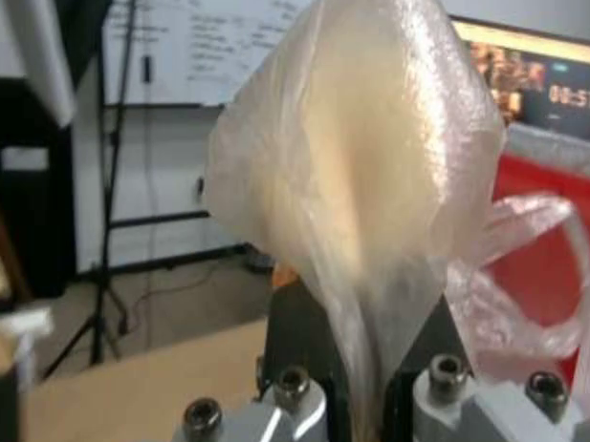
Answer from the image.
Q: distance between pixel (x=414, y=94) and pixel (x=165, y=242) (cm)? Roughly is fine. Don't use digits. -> two hundred seventy-eight centimetres
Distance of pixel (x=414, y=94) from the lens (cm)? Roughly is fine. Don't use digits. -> eleven centimetres
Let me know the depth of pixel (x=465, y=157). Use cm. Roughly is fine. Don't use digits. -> twelve centimetres
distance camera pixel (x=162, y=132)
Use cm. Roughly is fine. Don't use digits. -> two hundred sixty-four centimetres
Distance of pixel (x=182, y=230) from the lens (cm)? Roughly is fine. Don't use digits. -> two hundred eighty-one centimetres
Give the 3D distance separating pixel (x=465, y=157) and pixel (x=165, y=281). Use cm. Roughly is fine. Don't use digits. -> two hundred fifty-four centimetres
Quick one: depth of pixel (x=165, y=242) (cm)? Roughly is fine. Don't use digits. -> two hundred seventy-eight centimetres
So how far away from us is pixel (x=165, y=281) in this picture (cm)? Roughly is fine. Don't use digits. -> two hundred fifty-four centimetres
